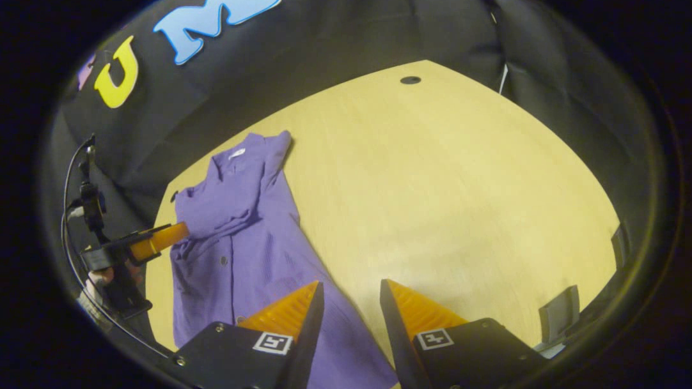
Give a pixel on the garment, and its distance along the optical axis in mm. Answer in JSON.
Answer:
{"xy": [245, 241], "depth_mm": 308}

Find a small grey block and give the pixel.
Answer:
(556, 313)

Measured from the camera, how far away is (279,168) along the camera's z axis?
1.268ft

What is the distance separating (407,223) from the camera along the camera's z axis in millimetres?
235

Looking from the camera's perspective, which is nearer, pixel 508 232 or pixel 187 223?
pixel 508 232

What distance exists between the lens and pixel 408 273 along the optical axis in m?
0.20

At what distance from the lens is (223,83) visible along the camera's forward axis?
1.457ft

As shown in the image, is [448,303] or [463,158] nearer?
[448,303]

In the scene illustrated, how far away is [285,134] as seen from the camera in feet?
1.37

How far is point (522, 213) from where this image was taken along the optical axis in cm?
17.7

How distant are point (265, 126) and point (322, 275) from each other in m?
0.53

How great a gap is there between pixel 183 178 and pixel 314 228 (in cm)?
72.2

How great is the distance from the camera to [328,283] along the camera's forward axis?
216mm

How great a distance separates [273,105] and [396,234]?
58.8cm

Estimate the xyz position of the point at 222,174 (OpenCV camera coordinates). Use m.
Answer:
(-0.336, -0.061, 0.485)

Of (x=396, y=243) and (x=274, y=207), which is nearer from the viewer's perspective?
(x=396, y=243)

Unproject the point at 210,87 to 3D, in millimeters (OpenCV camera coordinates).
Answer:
(-410, -365, 437)

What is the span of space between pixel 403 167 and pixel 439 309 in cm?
23.0

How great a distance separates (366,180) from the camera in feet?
0.98
